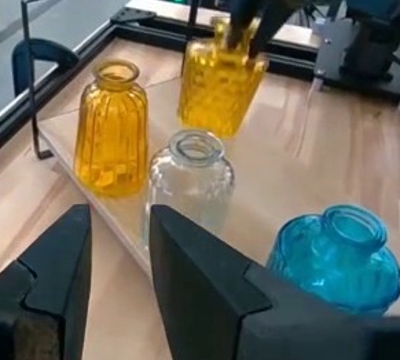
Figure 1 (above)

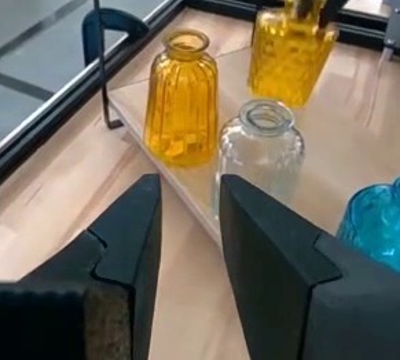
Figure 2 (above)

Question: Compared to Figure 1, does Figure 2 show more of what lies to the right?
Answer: no

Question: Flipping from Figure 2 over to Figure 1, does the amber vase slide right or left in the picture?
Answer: left

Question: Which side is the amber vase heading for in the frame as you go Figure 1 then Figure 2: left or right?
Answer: right

